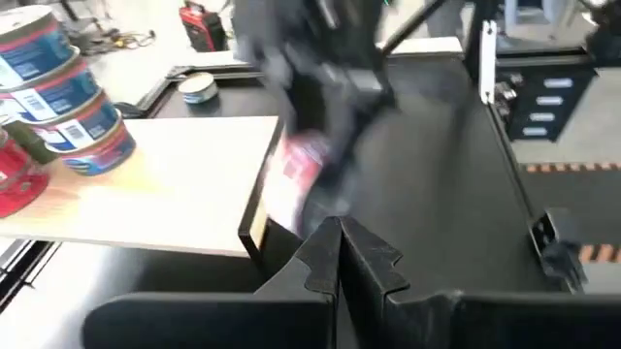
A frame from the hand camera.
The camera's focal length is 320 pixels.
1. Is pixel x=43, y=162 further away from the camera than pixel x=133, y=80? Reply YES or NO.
NO.
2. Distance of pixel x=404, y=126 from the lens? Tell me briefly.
58.8 centimeters.
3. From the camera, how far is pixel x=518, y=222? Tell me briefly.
It's 42.2 centimeters away.
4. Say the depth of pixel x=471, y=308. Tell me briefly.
I'd estimate 3.4 centimeters.
